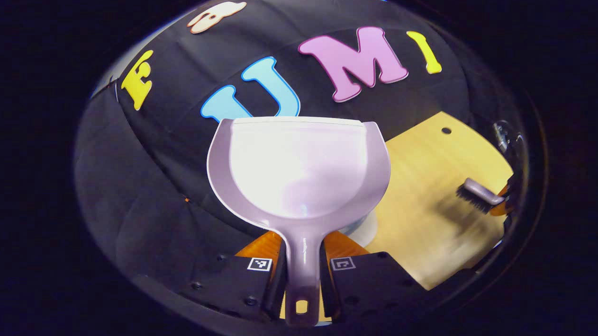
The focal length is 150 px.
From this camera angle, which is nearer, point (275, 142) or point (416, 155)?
point (275, 142)

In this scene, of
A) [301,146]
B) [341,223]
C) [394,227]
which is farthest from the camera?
[394,227]

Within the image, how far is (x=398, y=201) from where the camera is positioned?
27.0 cm

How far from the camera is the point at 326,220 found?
12.8 cm

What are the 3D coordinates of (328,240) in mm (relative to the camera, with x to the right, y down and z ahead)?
(23, 63, 103)

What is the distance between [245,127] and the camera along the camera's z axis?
165 millimetres

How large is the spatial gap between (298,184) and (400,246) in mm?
245

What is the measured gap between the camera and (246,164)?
6.11 inches

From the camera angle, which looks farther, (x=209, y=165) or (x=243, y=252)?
(x=209, y=165)

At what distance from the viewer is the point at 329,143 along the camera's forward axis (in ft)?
0.542

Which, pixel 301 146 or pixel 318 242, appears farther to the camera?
pixel 301 146

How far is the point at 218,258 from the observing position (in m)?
0.066

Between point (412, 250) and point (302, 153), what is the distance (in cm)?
27.7

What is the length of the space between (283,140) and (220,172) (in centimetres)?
7.8

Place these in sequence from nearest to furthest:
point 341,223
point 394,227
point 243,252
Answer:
point 243,252, point 341,223, point 394,227

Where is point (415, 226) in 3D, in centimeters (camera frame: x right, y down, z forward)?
(22.4, 12.7, 20.7)

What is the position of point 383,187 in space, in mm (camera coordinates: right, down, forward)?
(82, 21, 130)

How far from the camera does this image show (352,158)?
0.535ft

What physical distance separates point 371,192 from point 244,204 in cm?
12.5

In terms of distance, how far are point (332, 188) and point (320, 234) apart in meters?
0.060

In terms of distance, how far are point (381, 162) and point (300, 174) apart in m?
0.089

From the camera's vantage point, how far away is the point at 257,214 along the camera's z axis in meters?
0.130

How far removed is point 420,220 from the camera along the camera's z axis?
0.207 m
